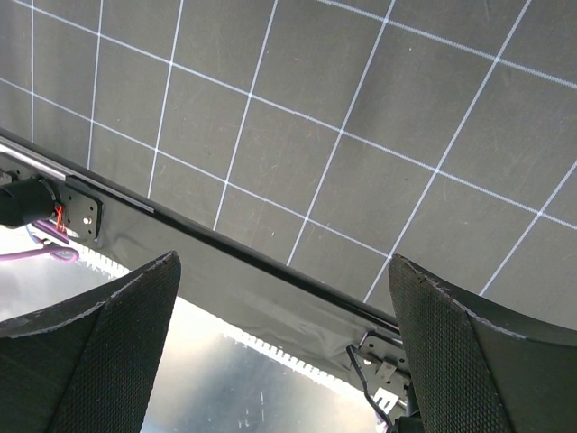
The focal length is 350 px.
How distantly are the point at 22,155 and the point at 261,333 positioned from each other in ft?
1.465

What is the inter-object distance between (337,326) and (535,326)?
39.3 cm

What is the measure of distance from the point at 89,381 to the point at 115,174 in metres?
0.461

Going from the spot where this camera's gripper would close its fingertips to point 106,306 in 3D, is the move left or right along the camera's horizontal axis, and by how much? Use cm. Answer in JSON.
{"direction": "left", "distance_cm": 4.4}

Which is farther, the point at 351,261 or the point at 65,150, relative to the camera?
the point at 65,150

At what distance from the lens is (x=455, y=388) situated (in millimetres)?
88

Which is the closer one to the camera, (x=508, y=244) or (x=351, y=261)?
(x=508, y=244)

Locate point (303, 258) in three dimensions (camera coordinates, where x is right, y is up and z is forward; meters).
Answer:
(0.017, -0.052, 0.437)

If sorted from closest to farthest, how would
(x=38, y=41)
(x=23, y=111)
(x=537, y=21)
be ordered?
(x=537, y=21) → (x=38, y=41) → (x=23, y=111)

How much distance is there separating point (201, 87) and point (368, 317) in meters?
0.339

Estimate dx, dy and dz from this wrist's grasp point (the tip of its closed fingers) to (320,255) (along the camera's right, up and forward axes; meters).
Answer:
(0.040, -0.030, 0.279)

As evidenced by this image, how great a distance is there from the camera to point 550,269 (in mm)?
351

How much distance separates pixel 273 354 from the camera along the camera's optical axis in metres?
0.500

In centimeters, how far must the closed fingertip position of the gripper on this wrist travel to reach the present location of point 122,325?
7.0

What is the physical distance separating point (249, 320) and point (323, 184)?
225mm

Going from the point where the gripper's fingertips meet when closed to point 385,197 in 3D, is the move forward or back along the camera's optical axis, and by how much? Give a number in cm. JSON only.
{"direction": "forward", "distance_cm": 23.0}

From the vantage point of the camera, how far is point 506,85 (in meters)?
0.312

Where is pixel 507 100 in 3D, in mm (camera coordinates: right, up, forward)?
(196, 104, 316)

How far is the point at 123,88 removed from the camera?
0.438 m

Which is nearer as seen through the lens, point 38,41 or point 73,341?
point 73,341

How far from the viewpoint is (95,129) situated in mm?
473

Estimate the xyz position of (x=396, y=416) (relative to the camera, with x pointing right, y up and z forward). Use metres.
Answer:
(0.143, -0.269, 0.470)

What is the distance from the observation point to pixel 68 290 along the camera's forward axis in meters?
0.599

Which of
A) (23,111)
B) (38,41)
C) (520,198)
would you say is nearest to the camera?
(520,198)

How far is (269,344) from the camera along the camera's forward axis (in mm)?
495

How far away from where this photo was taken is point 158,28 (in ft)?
1.305
